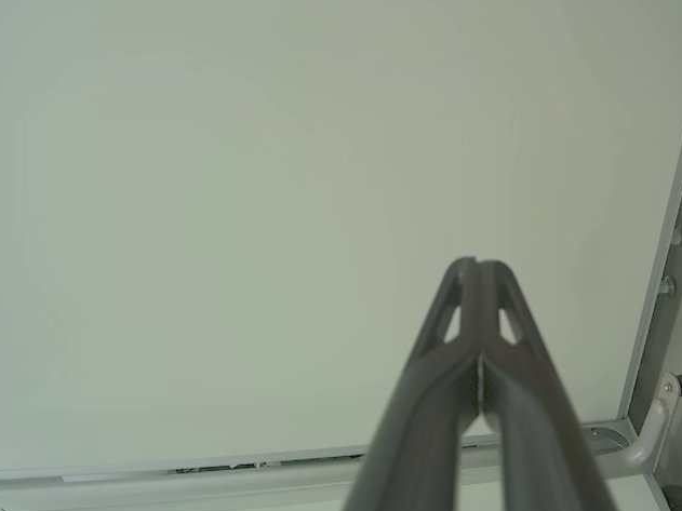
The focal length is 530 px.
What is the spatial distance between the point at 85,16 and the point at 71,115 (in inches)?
4.88

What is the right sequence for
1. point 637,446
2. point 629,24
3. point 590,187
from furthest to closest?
point 637,446
point 590,187
point 629,24

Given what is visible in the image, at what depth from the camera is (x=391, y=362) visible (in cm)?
90.4

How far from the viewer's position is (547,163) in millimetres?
700

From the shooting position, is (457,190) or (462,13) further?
(457,190)

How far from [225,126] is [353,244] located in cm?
23.7

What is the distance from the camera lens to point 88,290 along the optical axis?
87.4 centimetres

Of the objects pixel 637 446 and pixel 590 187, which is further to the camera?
pixel 637 446

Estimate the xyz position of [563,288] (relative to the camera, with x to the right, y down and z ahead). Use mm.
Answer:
(355, 56, 807)

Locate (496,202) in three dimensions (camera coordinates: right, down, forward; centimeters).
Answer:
(22.3, -7.6, 74.0)

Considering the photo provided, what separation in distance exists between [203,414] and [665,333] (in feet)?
2.741

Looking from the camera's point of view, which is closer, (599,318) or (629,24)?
(629,24)

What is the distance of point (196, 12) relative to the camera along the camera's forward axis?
2.150 ft

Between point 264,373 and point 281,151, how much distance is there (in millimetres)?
396

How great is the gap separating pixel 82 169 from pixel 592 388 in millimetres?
879

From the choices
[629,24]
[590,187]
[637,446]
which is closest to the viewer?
[629,24]

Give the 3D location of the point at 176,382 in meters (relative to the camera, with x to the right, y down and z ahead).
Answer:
(-0.264, 0.210, 0.969)

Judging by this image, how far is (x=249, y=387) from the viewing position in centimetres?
96.2

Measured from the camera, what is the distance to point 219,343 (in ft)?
2.993

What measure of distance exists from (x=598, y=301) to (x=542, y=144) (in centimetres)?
30.3

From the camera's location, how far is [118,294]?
875 mm

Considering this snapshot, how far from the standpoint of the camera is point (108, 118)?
2.392ft

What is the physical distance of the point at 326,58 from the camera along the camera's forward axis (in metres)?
0.666
